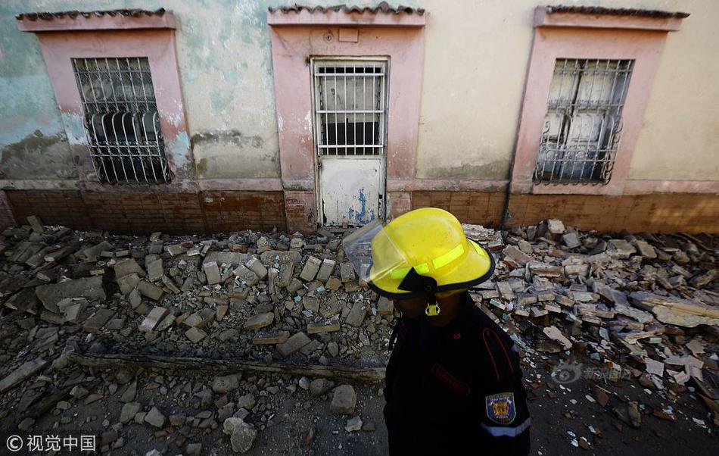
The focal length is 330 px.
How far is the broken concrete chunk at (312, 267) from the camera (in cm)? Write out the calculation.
Endpoints: (316, 257), (305, 281)
True size: about 34.1 cm
Apparent size = sqrt((316 - 305)^2 + (281 - 257)^2) = 26 px
Distance from the camera = focal length * true size / apparent size = 330 * 34.1 / 26 = 432.8 cm
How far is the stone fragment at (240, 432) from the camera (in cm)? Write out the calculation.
Endpoints: (239, 417), (239, 453)
True size: about 30.3 cm
Apparent size = 453 - 417 = 36 px
Distance from the camera = focal length * true size / apparent size = 330 * 30.3 / 36 = 277.8 cm
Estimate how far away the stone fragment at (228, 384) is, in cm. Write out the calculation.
Endpoints: (211, 386), (240, 381)
True size: about 28.5 cm
Apparent size = sqrt((240 - 211)^2 + (386 - 381)^2) = 29 px
Distance from the camera = focal length * true size / apparent size = 330 * 28.5 / 29 = 324.3 cm
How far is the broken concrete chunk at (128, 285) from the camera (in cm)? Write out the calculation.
Endpoints: (119, 287), (140, 278)
True size: about 29.9 cm
Apparent size = sqrt((140 - 119)^2 + (287 - 278)^2) = 23 px
Distance from the camera = focal length * true size / apparent size = 330 * 29.9 / 23 = 429.0 cm
